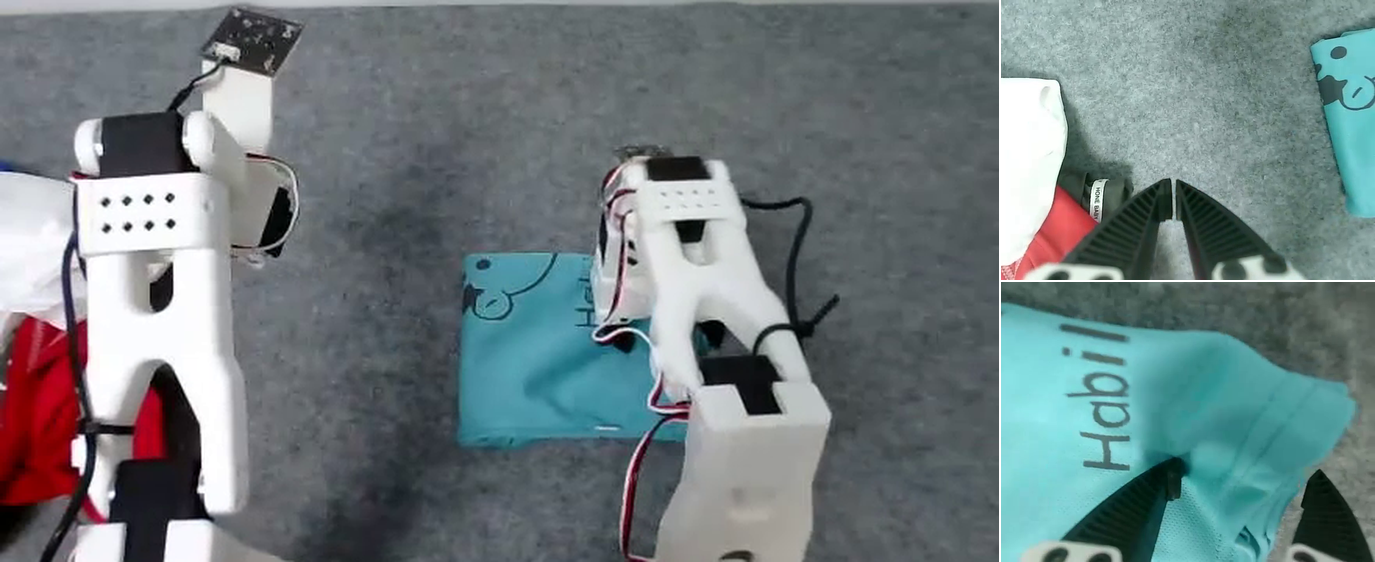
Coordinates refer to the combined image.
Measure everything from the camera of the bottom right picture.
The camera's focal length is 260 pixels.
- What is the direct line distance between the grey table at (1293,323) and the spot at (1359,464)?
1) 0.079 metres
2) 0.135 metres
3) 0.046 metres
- 1
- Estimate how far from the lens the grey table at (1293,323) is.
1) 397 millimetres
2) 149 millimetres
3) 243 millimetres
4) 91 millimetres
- 4
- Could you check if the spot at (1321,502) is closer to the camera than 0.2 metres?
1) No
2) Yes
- 2
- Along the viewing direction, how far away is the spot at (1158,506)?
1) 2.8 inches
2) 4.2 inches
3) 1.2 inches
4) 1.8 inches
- 2
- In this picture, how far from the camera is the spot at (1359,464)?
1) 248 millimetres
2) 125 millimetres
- 2
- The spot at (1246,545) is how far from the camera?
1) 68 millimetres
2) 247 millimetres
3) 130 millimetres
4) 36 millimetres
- 3
